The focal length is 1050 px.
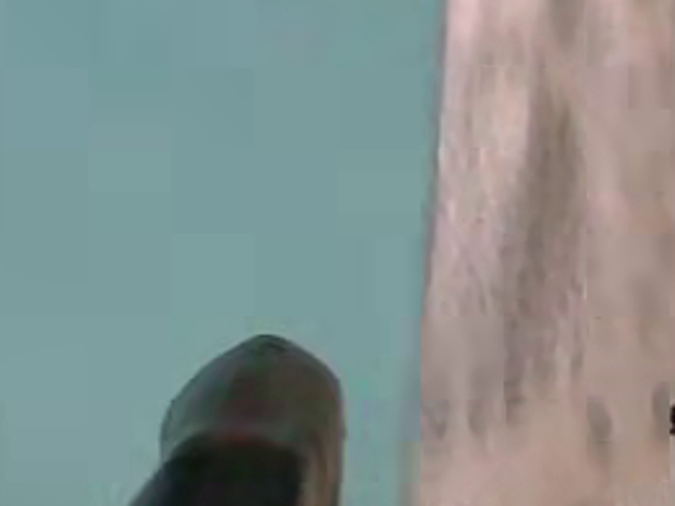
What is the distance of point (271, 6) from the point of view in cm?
23.0

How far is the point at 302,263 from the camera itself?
0.195m

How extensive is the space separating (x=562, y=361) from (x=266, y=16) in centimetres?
9.5

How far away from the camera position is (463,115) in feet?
0.753

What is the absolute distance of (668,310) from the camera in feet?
0.685

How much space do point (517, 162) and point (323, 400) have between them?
145 millimetres

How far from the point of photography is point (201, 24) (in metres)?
0.222

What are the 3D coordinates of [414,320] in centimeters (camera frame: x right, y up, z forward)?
(1.4, -1.3, 19.5)

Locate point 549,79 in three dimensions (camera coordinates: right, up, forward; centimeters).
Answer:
(4.8, 3.9, 24.1)

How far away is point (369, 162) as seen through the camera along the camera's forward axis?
0.213 meters

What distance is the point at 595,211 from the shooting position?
0.724 feet

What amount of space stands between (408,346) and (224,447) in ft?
0.397

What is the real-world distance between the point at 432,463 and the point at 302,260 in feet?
0.145

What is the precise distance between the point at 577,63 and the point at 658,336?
73 mm

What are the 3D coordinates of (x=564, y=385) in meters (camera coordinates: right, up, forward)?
(0.043, -0.025, 0.194)

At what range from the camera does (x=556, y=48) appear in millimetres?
247

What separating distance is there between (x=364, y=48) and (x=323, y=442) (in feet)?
0.520

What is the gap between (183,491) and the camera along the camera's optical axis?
0.069 meters
